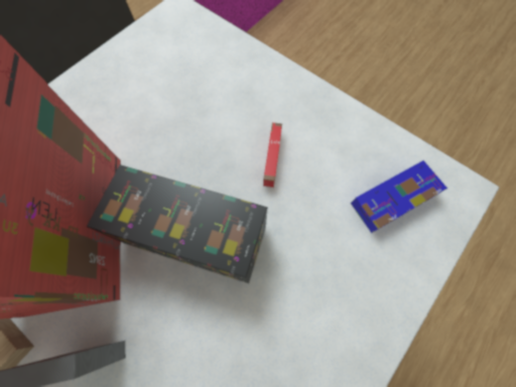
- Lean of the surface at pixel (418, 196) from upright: 90°
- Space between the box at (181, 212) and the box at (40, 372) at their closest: 3.9 inches
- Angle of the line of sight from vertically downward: 21°
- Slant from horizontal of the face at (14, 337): 89°
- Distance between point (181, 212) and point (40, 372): 6.6 inches
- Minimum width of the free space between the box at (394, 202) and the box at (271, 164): 4.1 inches
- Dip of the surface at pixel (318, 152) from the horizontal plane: 0°
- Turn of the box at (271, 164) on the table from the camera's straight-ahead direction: 9°
